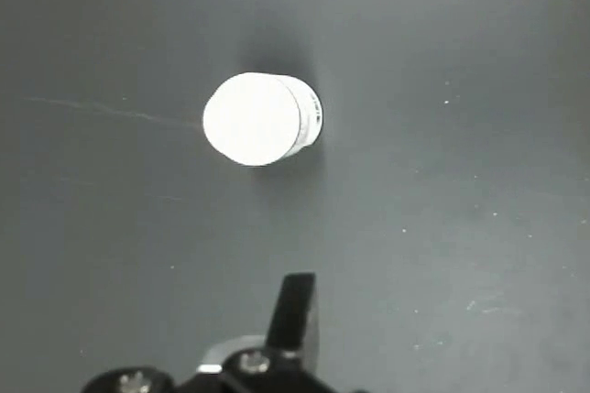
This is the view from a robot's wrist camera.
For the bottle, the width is 5.8 cm.
